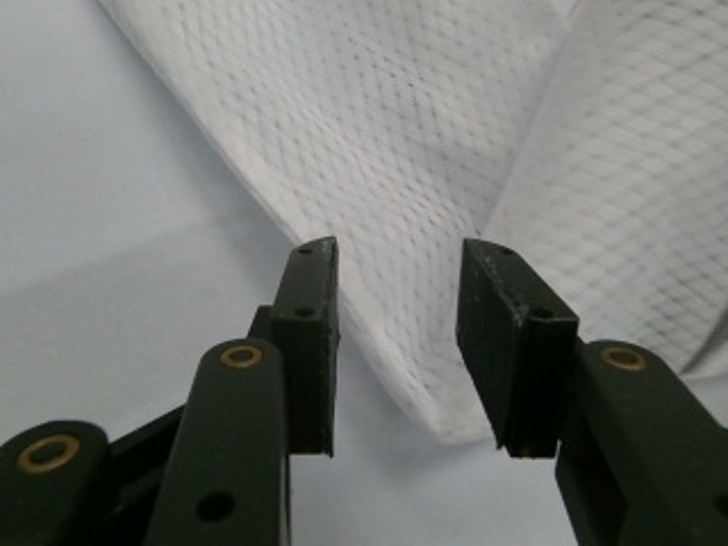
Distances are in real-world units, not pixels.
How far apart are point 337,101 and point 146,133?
0.218 ft

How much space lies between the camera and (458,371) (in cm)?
15.4

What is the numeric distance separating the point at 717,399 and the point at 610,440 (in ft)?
0.64

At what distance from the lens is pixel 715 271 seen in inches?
7.38

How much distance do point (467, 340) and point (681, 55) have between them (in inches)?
5.73

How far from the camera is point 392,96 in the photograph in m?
0.18

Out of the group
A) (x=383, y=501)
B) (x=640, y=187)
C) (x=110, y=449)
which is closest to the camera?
(x=110, y=449)

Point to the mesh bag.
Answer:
(412, 171)

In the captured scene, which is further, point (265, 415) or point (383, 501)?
point (383, 501)

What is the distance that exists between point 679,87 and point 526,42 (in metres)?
0.06

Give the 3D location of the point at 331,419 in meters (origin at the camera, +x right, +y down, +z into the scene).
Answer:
(-0.006, 0.025, 0.082)

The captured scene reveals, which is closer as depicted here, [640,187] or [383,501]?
[383,501]

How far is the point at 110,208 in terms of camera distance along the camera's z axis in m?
0.13

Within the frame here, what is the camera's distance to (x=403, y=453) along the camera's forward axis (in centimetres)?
14.2

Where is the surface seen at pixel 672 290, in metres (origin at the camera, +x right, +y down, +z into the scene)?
(0.117, 0.006, 0.189)

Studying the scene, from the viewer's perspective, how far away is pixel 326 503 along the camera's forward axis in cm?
12.9

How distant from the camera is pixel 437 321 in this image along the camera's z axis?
0.16 m

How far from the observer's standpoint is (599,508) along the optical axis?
0.07 metres
